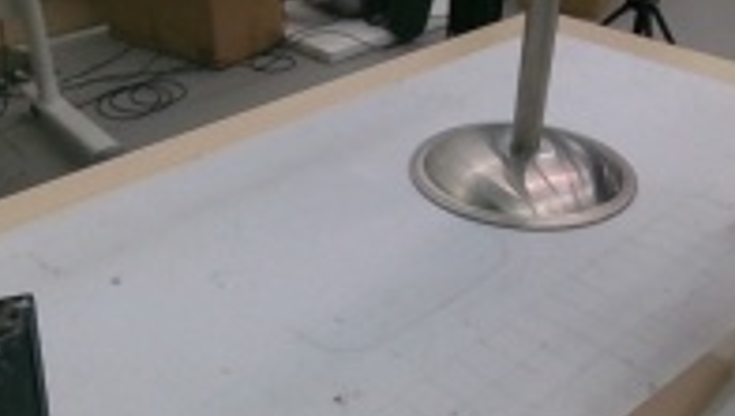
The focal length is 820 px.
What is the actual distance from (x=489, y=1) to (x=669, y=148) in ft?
4.263

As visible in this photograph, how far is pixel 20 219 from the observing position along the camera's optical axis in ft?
1.648

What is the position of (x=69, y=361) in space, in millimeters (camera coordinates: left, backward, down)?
(145, -388, 75)

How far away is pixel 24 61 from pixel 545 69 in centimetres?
204.3

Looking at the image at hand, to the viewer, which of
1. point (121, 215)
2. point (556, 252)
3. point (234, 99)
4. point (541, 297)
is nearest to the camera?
point (541, 297)

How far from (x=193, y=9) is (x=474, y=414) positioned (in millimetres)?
2116

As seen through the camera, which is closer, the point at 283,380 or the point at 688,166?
the point at 283,380

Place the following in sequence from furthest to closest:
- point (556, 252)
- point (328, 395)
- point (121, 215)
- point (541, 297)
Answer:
point (121, 215)
point (556, 252)
point (541, 297)
point (328, 395)

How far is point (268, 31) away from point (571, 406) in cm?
221.2

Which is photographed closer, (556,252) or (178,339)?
(178,339)

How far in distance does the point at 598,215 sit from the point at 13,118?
1.928m

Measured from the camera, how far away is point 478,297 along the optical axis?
0.434 meters

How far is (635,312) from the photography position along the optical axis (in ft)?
1.394

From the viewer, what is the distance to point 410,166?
559 mm

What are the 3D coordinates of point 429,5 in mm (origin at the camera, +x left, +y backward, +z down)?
(-185, -2536, -606)

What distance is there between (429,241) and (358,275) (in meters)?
0.055

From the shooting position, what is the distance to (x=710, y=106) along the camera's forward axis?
26.07 inches

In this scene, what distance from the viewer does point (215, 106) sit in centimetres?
214.4

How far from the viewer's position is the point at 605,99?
67.0cm

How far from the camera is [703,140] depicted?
607 millimetres

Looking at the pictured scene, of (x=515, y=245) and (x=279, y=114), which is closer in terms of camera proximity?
(x=515, y=245)

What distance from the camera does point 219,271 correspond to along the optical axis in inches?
17.84

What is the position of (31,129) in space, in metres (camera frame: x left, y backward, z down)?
(0.842, -2.048, -0.196)
